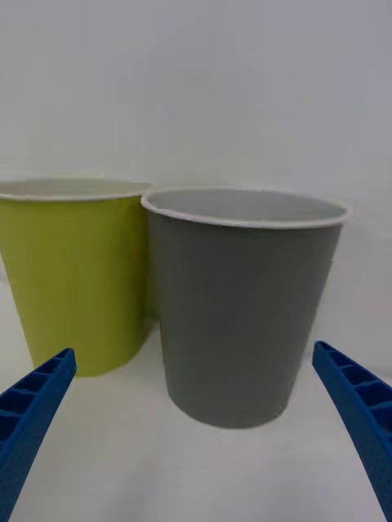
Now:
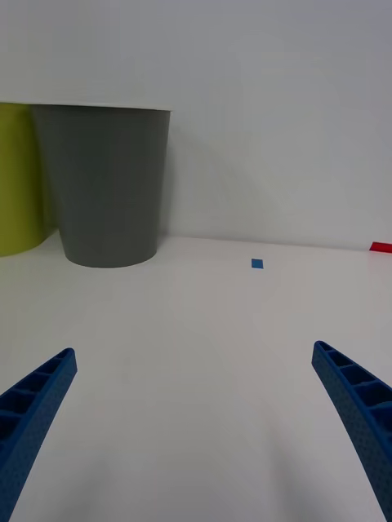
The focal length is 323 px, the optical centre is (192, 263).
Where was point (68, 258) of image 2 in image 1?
[170, 397]
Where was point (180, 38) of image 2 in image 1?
[360, 101]
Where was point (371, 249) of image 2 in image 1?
out of view
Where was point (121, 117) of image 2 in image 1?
[282, 242]
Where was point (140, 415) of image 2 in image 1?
out of view
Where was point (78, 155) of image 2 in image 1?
[207, 289]
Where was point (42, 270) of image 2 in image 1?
[136, 418]
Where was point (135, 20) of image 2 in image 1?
[294, 81]
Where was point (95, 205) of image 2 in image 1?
[221, 353]
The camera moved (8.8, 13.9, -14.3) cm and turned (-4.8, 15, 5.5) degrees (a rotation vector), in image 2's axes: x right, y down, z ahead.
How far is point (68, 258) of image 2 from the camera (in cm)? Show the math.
In image 1: (170, 397)
Lens distortion: small
Corrected for the turn = (170, 397) rotated by (4.8, -15, -5.5) degrees = (96, 377)
Shift in y = 377 - 258 = 119 px
Pixels from centre = 377 - 263 = 114 px
Depth = (focal length * move down - pixels from centre * move ahead) / shift = (323 * 13.9 - 114 * (-14.3)) / 119 = (4489.7 - (-1630.2)) / 119 = 6119.9 / 119 = 51.4 cm
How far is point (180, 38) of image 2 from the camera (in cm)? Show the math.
In image 1: (360, 101)
Lens distortion: too large to triangulate
Depth by eye ~ 49.7 cm
